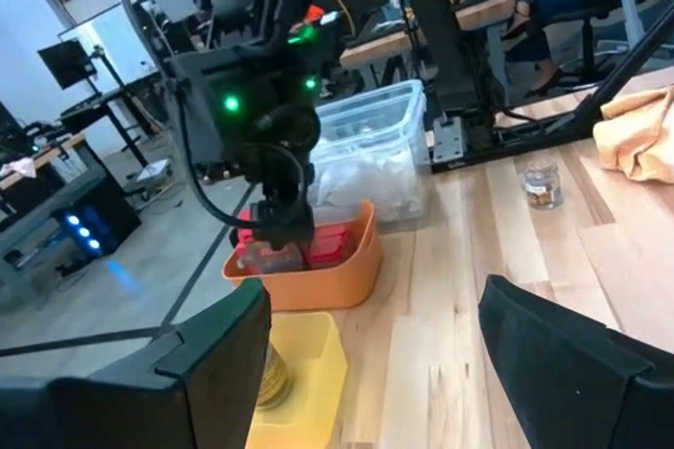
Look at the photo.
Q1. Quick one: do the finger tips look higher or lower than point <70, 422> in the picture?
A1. Higher.

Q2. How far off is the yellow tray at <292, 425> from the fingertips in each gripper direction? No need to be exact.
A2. 49mm left / 225mm down / 174mm forward.

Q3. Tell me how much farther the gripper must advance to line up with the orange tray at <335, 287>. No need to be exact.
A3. 355mm.

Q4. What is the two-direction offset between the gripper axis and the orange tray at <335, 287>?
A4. 14mm left / 187mm down.

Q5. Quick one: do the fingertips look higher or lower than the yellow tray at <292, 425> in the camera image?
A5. Higher.

